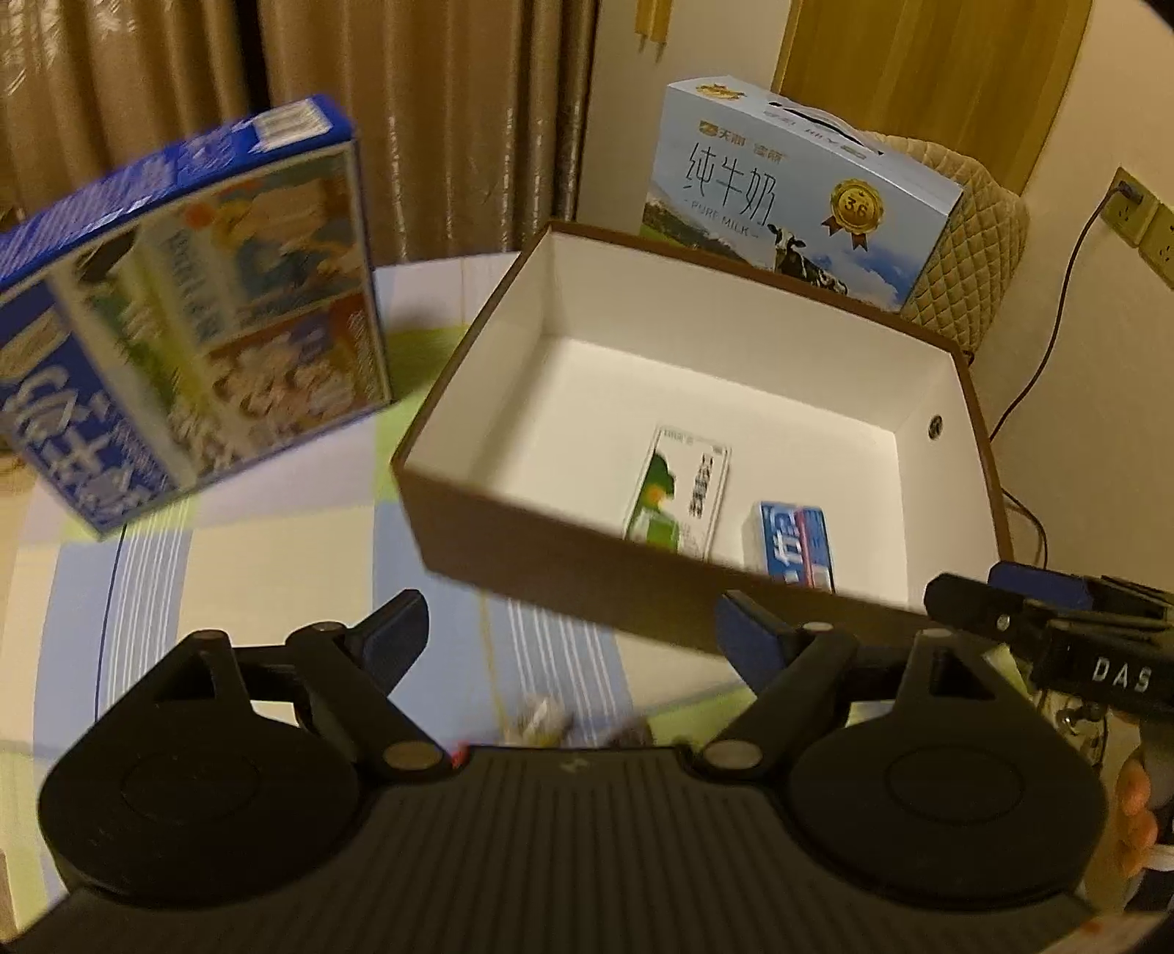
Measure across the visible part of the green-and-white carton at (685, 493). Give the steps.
Physical size ≈ 5.6 cm
Edge pixels: (639, 481), (721, 503)
Size in pixels = √((721 - 639)² + (503 - 481)²) = 85 px
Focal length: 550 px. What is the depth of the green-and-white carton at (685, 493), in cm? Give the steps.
Depth = focal length × physical size / size in pixels = 550 × 5.6 / 85 = 36.2 cm
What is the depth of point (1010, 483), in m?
0.705
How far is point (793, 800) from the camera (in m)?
0.050
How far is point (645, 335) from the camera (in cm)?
43.8
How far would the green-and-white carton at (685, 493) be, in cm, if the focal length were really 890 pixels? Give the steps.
Depth = focal length × physical size / size in pixels = 890 × 5.6 / 85 = 58.6 cm
